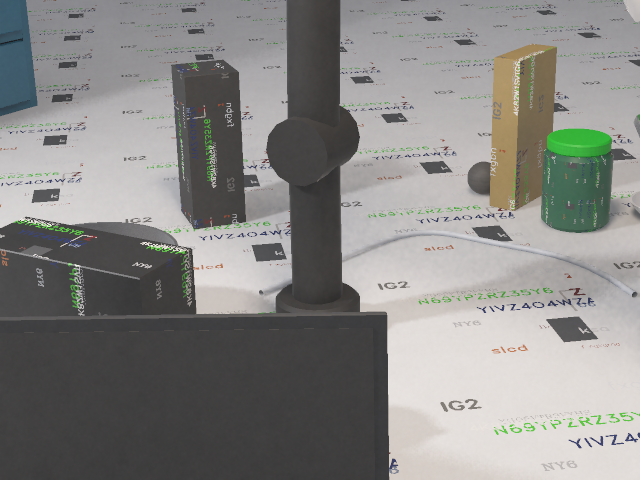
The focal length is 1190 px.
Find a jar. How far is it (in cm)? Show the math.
Position in the image: (577, 180)
Edge pixels: (573, 232), (580, 129)
Apparent size = √((580 − 573)² + (232 − 129)²) = 103 px
Physical size ≈ 12.4 cm
Depth = focal length × physical size / apparent size = 1190 × 12.4 / 103 = 143.3 cm
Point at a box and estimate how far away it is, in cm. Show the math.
Position in the image: (521, 123)
Edge pixels: (517, 208), (525, 46)
Apparent size = √((525 − 517)² + (208 − 46)²) = 162 px
Physical size ≈ 20.3 cm
Depth = focal length × physical size / apparent size = 1190 × 20.3 / 162 = 149.1 cm
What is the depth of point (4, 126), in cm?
191.7
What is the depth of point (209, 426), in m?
0.751
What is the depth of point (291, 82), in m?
1.083
